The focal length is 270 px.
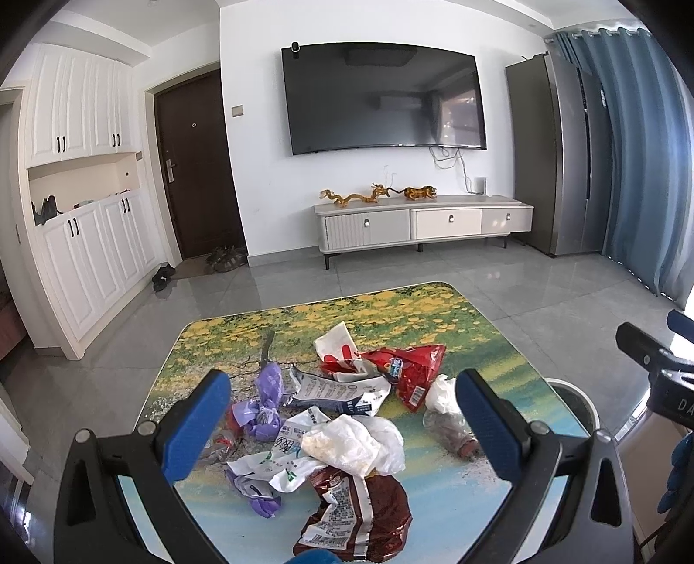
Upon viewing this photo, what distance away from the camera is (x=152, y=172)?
203.0 centimetres

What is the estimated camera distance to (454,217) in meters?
1.84

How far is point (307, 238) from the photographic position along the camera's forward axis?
2089 mm

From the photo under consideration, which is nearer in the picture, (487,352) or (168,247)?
(487,352)

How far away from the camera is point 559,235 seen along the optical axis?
5.451 ft

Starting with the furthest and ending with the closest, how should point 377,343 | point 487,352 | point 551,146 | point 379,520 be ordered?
point 551,146, point 377,343, point 487,352, point 379,520

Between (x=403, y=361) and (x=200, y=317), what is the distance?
4.988 feet

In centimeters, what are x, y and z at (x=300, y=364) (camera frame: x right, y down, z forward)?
(-7.1, 12.5, 39.3)

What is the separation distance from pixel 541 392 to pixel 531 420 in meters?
0.05

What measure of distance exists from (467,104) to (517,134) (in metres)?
0.58

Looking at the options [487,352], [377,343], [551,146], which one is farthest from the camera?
[551,146]

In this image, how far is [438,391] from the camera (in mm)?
273

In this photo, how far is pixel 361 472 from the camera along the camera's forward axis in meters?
0.18

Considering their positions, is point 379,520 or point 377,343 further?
point 377,343

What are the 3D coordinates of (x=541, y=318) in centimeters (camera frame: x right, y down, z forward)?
(101.3, 17.9, 111.2)

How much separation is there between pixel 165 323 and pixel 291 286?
0.90 meters

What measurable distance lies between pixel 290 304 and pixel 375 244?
740 mm

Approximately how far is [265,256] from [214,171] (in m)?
1.11

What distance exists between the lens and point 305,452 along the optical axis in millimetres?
211

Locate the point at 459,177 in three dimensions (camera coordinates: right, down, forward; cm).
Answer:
(95.3, -89.3, 200.9)

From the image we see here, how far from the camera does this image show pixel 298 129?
166.1 cm

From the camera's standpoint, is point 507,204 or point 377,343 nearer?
point 377,343

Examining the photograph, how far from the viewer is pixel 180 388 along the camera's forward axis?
0.34 m
